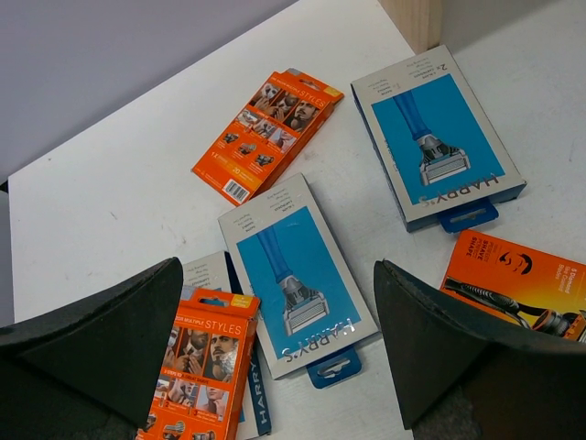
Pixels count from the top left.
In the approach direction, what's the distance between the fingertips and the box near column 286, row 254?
13.4 centimetres
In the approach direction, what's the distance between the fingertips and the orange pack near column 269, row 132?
28.9 centimetres
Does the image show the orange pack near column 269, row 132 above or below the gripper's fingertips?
above
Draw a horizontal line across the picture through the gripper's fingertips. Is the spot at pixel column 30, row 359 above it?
no
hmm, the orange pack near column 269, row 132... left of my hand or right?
left
